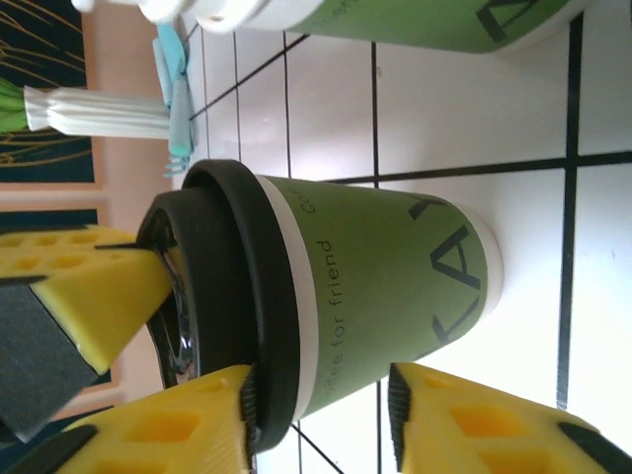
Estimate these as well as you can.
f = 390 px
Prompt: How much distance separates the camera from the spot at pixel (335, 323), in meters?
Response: It's about 0.096 meters away.

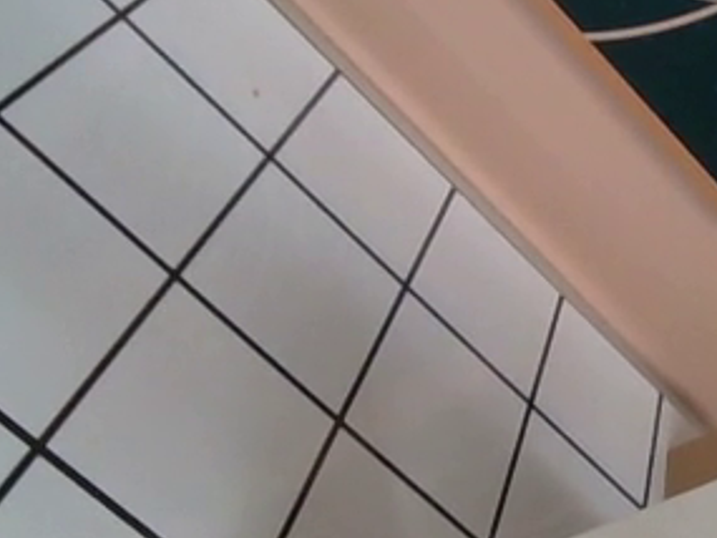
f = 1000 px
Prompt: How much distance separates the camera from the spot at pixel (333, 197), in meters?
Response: It's about 0.531 meters away.

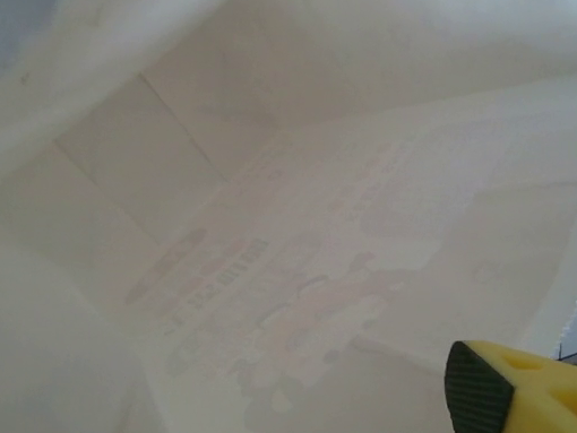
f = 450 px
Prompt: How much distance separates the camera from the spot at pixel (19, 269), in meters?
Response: It's about 0.272 meters away.

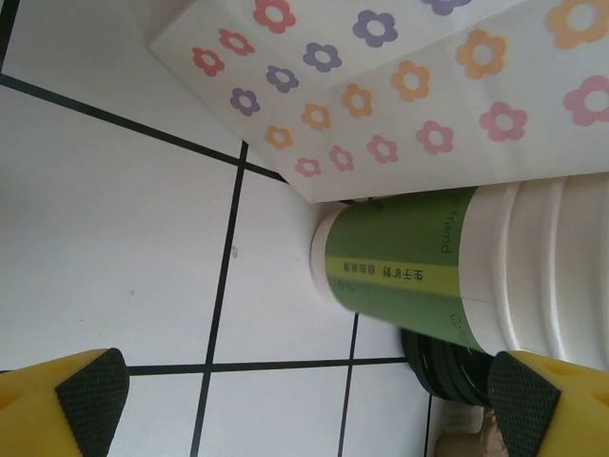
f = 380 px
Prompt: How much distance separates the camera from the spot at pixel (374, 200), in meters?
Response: It's about 0.196 meters away.

